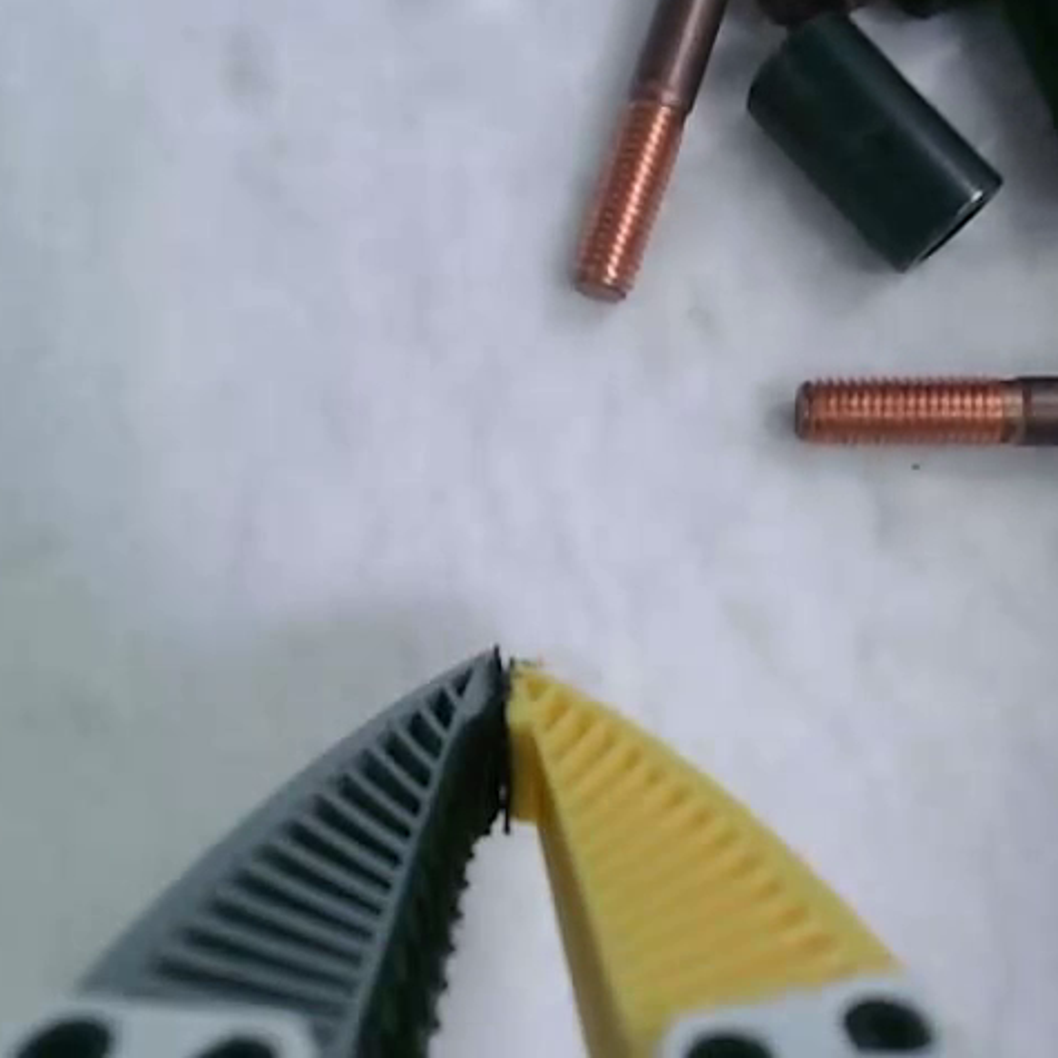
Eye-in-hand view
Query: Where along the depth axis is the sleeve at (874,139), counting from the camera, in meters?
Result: 0.129 m
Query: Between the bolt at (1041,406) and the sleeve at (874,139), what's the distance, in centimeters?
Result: 4.0 cm
